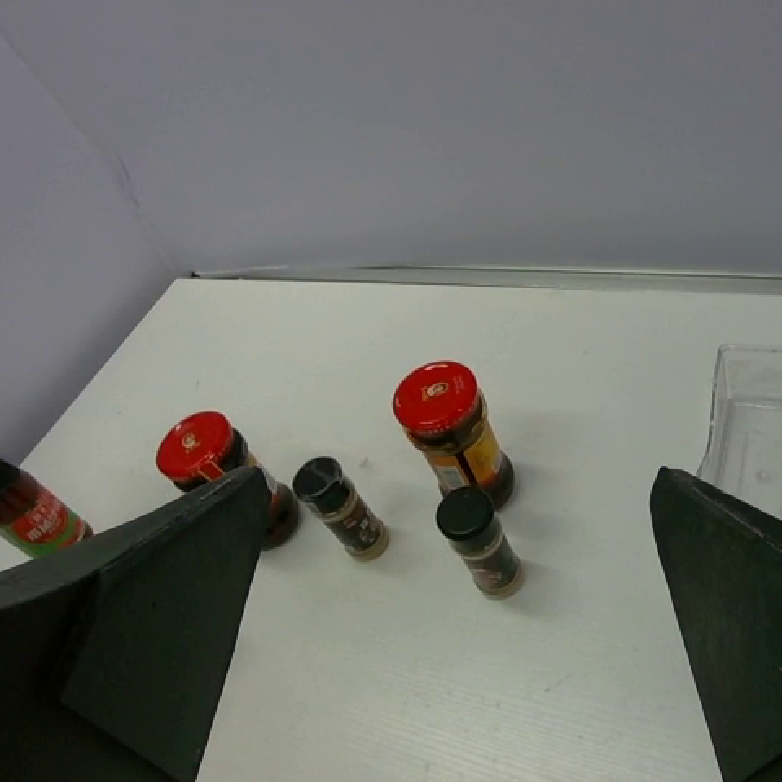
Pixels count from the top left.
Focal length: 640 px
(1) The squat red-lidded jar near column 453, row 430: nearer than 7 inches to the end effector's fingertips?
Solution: no
